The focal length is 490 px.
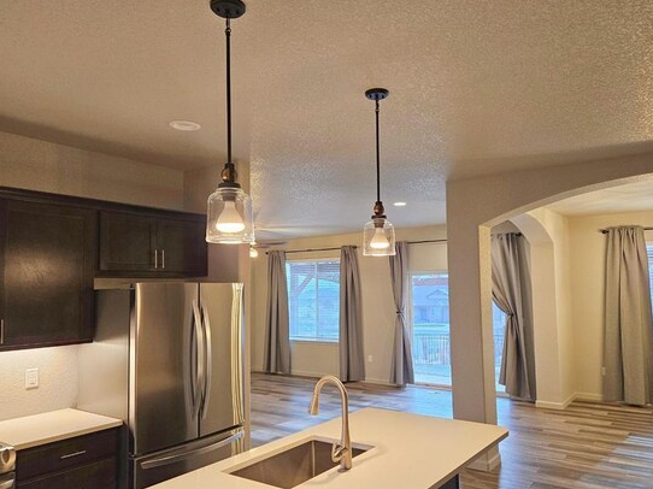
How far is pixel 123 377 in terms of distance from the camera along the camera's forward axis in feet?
9.65

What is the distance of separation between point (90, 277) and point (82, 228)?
313 millimetres

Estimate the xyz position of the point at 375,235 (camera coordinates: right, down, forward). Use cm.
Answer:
(25, -4, 245)

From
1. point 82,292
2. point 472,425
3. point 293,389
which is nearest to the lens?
point 472,425

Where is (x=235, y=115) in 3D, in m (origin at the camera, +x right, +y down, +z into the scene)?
(-0.50, -0.71, 2.75)

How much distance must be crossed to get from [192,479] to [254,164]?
2.47 metres

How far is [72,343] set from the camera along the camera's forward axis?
121 inches

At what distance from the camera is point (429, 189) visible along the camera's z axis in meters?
4.86

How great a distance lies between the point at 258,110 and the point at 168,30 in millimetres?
856

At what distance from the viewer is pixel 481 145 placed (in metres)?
3.33

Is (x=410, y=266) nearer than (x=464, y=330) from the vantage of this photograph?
No

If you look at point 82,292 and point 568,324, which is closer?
point 82,292

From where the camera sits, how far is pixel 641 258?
6.32m

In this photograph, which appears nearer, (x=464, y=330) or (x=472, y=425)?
(x=472, y=425)

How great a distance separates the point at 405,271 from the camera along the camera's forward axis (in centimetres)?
801

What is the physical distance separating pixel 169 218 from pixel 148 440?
59.7 inches

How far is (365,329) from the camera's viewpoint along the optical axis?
8.50m

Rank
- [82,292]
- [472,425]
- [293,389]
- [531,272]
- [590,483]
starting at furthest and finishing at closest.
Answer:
[293,389], [531,272], [590,483], [82,292], [472,425]

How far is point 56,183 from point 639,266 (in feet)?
21.9

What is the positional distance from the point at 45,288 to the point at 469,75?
261cm

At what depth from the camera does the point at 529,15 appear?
173 cm

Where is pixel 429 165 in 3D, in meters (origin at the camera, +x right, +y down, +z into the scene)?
(0.82, -0.63, 3.90)

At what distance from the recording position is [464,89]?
2.40 m
